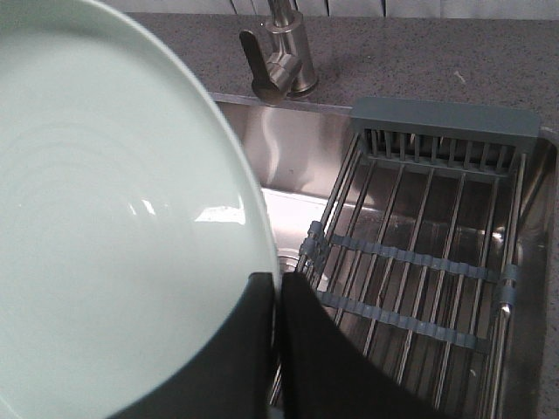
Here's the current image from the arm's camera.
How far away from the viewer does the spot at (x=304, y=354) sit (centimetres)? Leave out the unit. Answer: 7.7
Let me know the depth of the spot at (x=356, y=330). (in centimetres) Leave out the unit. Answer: 43.1
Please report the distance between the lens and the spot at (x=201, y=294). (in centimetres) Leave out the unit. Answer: 14.7
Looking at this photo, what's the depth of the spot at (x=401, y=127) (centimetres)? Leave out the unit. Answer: 46.9
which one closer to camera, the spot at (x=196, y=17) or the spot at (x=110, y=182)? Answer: spot at (x=110, y=182)
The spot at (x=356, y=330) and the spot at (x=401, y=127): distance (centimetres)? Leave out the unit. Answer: 21.8
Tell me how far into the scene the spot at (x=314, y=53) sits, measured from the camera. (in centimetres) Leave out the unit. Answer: 57.6
